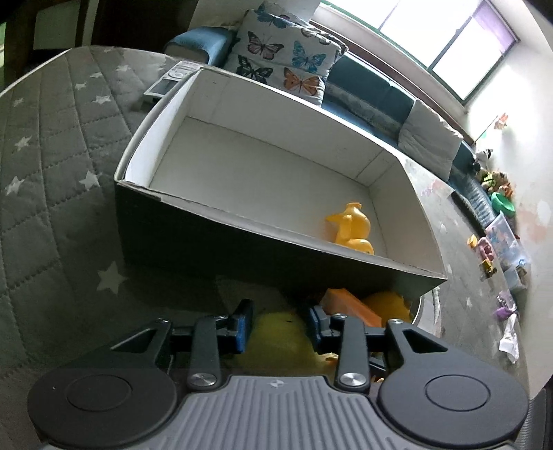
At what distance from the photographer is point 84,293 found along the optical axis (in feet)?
0.440

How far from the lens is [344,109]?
1.561 m

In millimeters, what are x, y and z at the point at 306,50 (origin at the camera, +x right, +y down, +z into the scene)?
(160, -1095, 1150)

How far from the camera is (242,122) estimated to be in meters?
0.272

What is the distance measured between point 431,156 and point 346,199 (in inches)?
75.10

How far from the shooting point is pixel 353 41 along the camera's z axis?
1702 mm

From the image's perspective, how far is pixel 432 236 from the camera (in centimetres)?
23.8

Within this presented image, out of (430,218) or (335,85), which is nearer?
(430,218)

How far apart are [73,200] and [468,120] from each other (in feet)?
10.582

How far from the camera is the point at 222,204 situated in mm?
220

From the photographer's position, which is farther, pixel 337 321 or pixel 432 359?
pixel 337 321

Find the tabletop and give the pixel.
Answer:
(52, 145)

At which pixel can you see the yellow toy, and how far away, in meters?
[353, 228], 0.229 meters

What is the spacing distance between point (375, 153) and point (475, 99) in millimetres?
3039

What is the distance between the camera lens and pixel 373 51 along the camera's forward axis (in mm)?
1754

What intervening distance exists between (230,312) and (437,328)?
257 mm

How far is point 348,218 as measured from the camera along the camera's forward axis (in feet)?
0.768

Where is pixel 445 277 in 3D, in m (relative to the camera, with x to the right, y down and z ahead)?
(0.162, 0.032, 0.210)

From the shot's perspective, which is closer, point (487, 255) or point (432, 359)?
point (432, 359)
